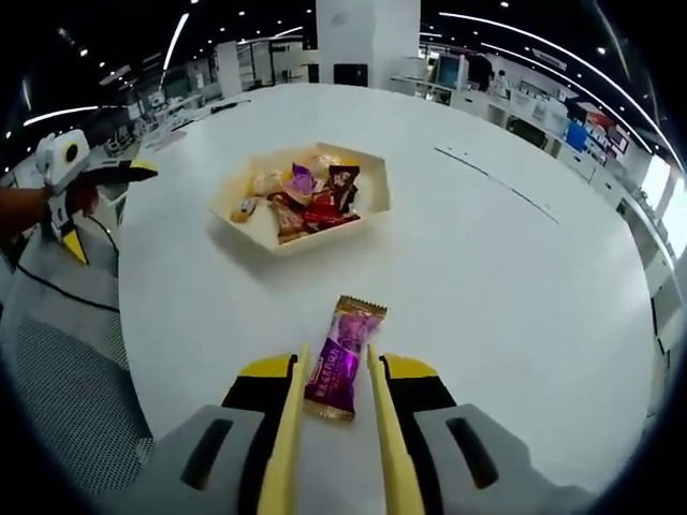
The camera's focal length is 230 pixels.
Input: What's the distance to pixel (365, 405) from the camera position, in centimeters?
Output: It's roughly 13.0 centimeters from the lens.
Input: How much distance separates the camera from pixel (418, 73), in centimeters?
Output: It's 176.3 centimeters away.
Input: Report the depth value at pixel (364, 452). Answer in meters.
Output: Estimated at 0.107 meters.
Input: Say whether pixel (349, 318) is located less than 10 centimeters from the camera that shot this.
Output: No
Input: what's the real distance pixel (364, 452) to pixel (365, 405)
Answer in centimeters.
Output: Approximately 3.6 centimeters.
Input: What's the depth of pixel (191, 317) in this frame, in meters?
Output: Approximately 0.172 meters.
